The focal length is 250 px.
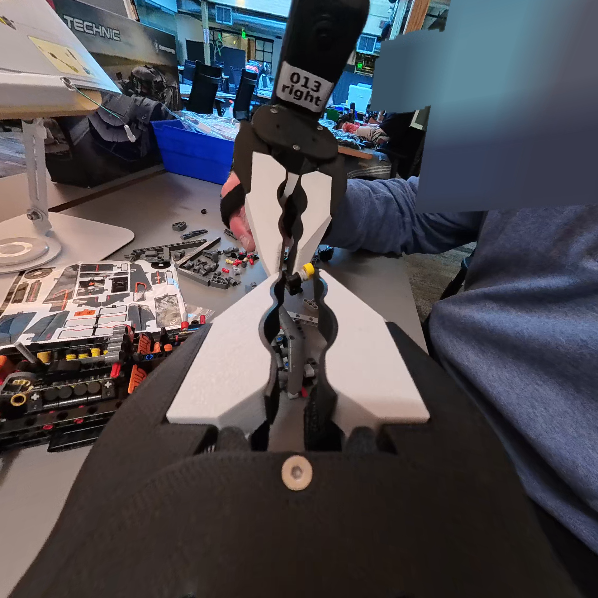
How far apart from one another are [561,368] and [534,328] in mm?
38

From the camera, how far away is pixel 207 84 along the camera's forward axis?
2.073m

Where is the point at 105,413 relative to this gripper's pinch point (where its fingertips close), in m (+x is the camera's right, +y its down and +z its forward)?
(-0.131, 0.093, 0.018)

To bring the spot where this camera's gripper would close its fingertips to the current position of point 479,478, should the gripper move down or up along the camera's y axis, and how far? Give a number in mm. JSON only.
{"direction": "down", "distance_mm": 53}

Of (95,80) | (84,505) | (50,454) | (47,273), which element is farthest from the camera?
(95,80)

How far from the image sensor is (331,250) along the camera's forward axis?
42.1cm

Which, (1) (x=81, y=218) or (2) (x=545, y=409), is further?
(1) (x=81, y=218)

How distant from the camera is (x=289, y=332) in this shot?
243 millimetres

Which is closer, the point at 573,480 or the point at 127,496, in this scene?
the point at 127,496

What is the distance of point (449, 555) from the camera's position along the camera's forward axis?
0.130 feet

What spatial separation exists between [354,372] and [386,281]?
14.14 inches

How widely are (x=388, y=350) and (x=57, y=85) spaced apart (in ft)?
1.317

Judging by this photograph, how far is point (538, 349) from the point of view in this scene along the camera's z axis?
229mm

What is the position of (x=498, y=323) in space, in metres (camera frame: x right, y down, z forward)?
(0.211, 0.026, 0.265)

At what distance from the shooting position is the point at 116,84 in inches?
19.28

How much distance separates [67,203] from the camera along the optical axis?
42.9 centimetres

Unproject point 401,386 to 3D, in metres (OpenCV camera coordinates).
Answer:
(0.029, 0.025, 0.070)

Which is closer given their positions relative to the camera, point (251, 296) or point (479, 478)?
point (479, 478)

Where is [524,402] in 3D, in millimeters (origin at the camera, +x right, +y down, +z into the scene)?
(210, 97, 234)

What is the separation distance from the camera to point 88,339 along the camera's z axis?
21.4cm

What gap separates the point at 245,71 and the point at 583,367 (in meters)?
3.611

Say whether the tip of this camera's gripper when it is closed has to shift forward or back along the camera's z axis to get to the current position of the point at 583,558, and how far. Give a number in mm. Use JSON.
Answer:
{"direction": "forward", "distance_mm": 62}

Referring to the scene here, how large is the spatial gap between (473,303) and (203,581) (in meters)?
0.364

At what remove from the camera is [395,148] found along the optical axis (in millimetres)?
1828

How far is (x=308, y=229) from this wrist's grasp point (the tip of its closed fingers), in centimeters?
3.8

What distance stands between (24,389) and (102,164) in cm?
49.7

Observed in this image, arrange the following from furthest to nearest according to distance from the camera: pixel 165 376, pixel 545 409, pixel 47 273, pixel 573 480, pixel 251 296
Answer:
pixel 47 273
pixel 545 409
pixel 573 480
pixel 251 296
pixel 165 376
